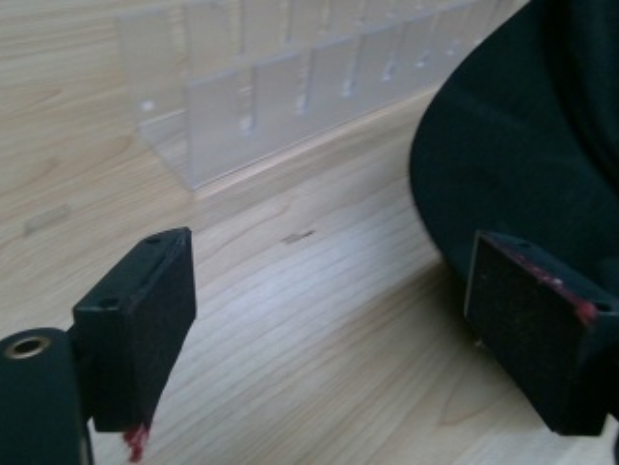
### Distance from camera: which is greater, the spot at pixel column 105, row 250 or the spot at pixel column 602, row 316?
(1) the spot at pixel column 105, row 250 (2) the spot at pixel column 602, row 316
1

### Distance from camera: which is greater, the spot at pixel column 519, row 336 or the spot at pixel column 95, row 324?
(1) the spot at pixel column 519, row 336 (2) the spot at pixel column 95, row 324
1

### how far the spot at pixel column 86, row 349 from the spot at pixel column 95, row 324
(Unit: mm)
5 mm.

